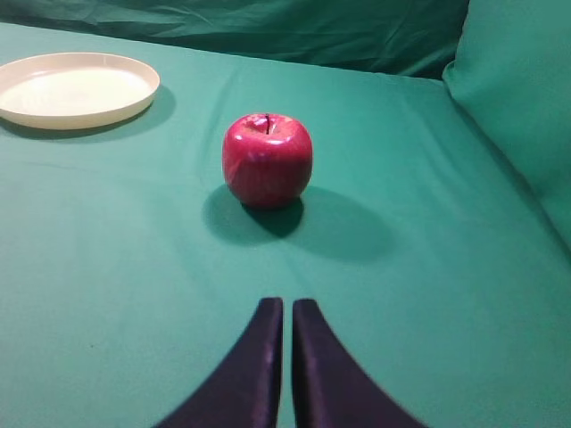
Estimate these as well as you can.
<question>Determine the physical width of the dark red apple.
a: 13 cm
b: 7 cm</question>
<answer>b</answer>
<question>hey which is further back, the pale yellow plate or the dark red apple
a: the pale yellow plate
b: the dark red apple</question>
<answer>a</answer>
